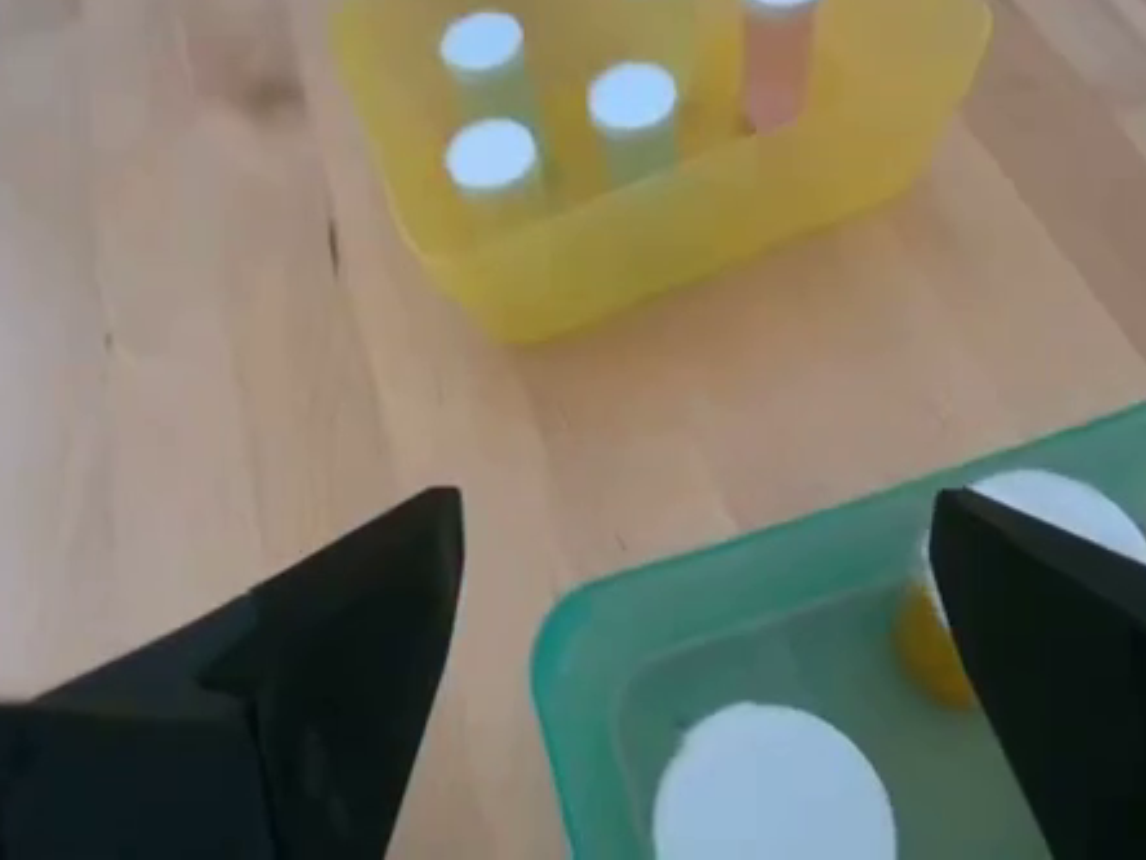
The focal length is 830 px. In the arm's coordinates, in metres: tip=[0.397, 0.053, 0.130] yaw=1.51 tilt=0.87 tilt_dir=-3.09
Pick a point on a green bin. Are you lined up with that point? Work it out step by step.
Green bin: pixel (659, 605)
Where the gripper would land if it went straight down: (736, 703)
Error right in the image ≈ -0.022 m
Error up in the image ≈ 0.027 m
Image right, in the arm's axes = (cos(yaw), sin(yaw)) = (cos(1.51), sin(1.51)) = (0.061, 0.998)
Image up, in the arm's axes = (-sin(yaw), cos(yaw)) = (-0.998, 0.061)
Move = error right × image right + error up × image up = -0.022 × (0.061, 0.998) + 0.027 × (-0.998, 0.061) = (-0.028, -0.020) m
Target = tip + move = (0.397, 0.053) + (-0.028, -0.020) = (0.369, 0.033) m
Distance to move = √((-0.028)² + (-0.020)²) = 0.034 m
Lined up (within 0.02 m)? 0.034 ≥ 0.02, so no
